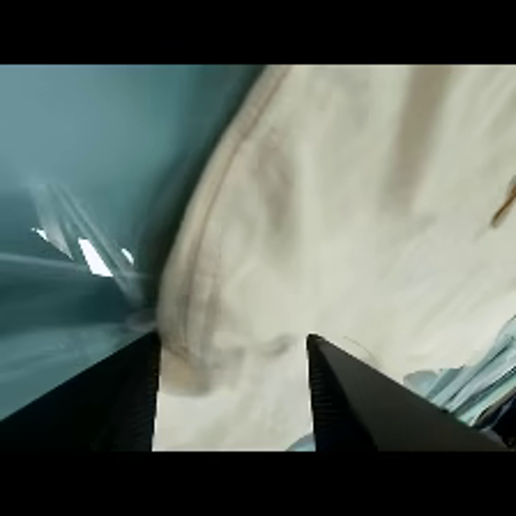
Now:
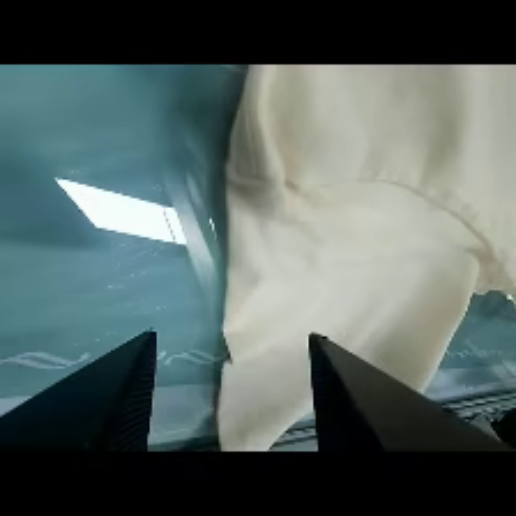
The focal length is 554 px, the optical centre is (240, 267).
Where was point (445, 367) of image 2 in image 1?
hidden
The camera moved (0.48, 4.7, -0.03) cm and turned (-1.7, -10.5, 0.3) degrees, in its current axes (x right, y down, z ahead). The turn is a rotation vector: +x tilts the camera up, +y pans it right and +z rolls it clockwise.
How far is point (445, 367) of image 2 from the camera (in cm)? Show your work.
Same point in image 1: hidden, so can't triangulate
Estimated depth ≈ 45.6 cm
